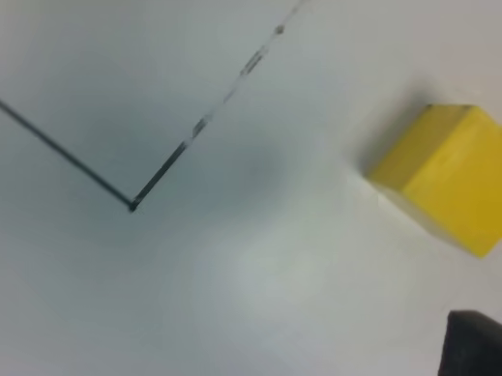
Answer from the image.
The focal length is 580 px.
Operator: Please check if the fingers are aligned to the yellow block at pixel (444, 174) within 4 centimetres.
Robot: No
